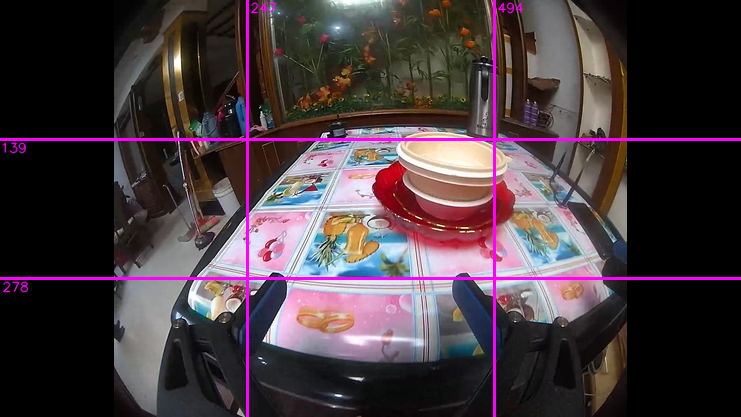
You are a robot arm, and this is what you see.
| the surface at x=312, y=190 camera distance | 0.37 m. |
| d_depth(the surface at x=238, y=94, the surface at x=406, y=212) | 0.99 m. |
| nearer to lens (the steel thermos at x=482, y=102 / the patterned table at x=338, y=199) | The patterned table. |
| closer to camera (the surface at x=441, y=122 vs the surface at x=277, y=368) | The surface at x=277, y=368. |
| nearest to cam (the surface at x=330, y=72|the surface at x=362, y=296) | The surface at x=362, y=296. |
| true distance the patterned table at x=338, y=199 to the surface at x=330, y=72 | 1.33 m. |
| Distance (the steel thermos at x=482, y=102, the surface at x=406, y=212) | 0.58 m. |
